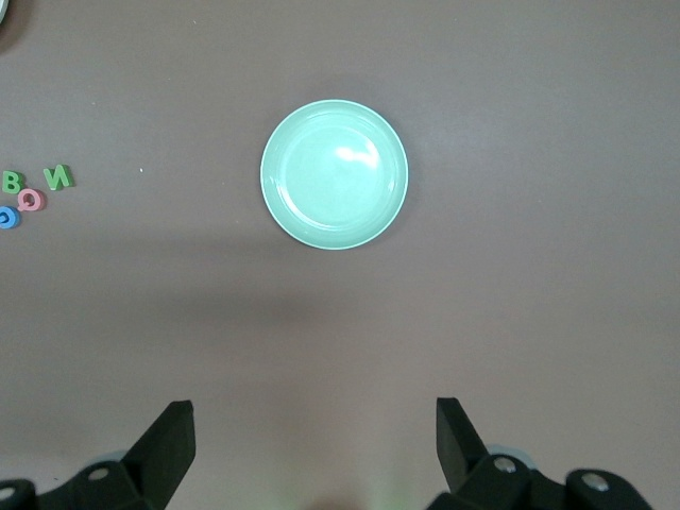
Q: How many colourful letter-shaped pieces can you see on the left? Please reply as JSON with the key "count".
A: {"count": 4}
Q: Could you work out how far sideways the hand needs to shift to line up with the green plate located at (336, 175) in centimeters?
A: right by 0.6
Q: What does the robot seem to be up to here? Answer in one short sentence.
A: The open gripper seems to be positioned over a tabletop, perhaps to handle the items on it.
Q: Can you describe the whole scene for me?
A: A plain grey-brown surface is seen from above, with a shiny mint-green round plate near the upper middle and a few small colourful letter-shaped pieces at the left edge. Two black gripper fingers reach in from the bottom corners, and a bit of another pale object peeks in at the top left.
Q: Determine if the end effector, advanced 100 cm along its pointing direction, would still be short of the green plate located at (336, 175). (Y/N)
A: N.
